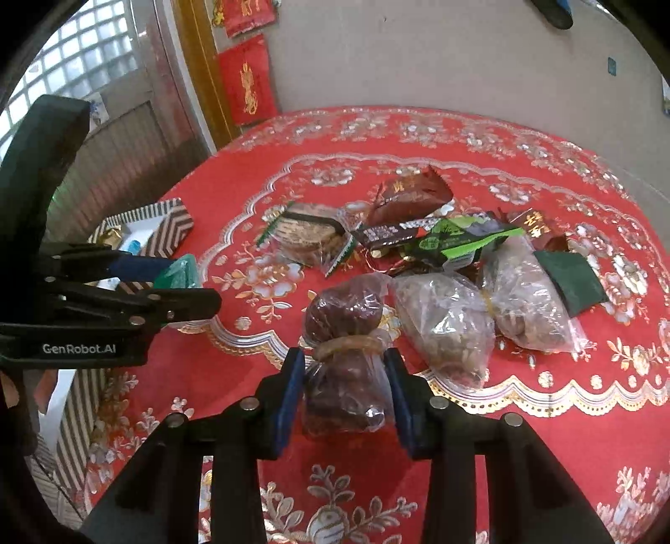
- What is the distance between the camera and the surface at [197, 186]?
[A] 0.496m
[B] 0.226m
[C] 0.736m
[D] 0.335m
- D
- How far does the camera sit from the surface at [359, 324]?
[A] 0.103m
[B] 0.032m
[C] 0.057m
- A
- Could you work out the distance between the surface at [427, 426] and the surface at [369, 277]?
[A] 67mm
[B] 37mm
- A
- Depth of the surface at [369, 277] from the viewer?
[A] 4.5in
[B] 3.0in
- A
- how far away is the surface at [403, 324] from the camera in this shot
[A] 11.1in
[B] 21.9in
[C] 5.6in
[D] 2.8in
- C
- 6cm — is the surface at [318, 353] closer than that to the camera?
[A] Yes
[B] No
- B
